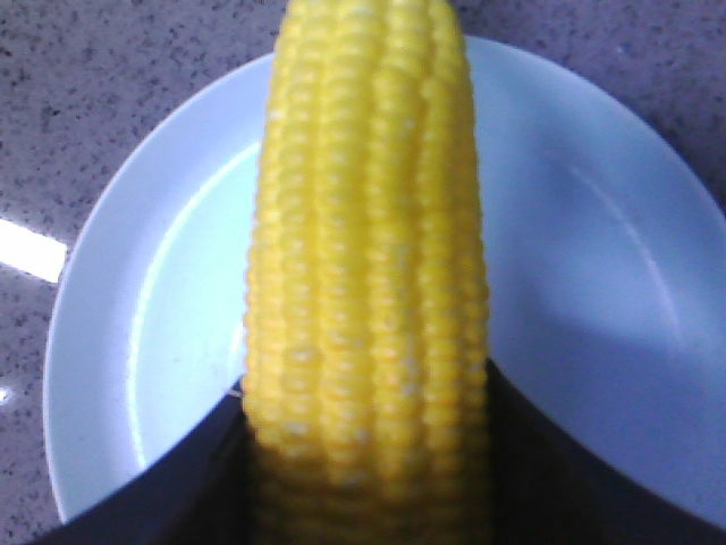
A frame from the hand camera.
The corn at [369, 261] and pixel [469, 430] are 32 mm apart.
The photo places the plate at [601, 285] at a depth of 143 mm.
Seen from the camera, the corn at [369, 261] lies at a depth of 91 mm.
Measured point to point, the plate at [601, 285] and pixel [525, 447] are 68 mm apart.
The photo places pixel [372, 277] at a depth of 90 mm.
